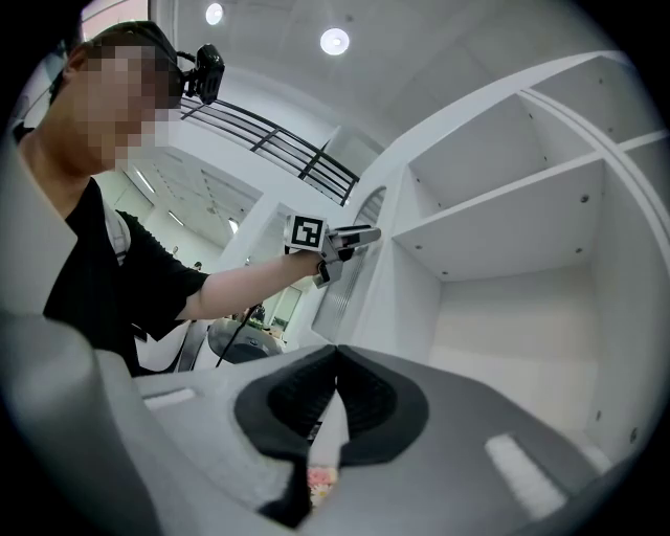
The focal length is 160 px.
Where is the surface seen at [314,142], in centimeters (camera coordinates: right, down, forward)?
(-42.6, -241.4, 260.2)

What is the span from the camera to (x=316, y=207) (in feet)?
6.260

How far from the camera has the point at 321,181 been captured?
231.5 centimetres

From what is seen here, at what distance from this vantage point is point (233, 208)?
276.1 centimetres

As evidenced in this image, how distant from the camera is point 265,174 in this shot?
1680 mm

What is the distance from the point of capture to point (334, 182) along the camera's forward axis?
2.392m

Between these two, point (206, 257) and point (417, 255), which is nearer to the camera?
point (417, 255)

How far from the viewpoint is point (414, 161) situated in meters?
0.435

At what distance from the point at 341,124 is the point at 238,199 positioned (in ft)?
8.745

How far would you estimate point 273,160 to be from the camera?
2.008 meters

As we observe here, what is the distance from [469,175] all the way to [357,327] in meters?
0.574

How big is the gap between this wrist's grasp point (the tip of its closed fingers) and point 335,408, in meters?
0.236

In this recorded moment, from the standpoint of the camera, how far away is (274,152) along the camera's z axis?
2.016 m

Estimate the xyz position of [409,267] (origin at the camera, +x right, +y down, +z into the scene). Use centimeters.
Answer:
(17.6, 0.2, 35.9)

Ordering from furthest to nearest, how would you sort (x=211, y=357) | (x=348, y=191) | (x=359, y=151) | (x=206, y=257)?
(x=206, y=257)
(x=359, y=151)
(x=348, y=191)
(x=211, y=357)

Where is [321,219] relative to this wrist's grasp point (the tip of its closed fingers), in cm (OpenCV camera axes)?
(-1.9, -13.8, 16.7)

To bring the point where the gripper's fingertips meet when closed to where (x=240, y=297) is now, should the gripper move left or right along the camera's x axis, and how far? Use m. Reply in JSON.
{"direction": "left", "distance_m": 0.190}

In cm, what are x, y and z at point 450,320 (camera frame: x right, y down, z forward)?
(30.3, 14.4, 35.4)

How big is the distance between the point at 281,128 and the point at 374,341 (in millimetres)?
3172

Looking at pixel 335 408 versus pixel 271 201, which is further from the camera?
pixel 271 201

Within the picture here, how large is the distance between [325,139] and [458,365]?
3.783m

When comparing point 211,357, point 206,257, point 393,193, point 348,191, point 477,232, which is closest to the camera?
point 477,232

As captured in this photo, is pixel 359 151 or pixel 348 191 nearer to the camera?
pixel 348 191

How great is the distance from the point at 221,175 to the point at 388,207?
2.277 m

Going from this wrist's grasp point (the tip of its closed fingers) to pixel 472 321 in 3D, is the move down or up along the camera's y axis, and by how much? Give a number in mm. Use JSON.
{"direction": "down", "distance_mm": 80}

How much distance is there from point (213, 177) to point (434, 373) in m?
3.319

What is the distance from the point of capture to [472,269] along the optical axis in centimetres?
31.5
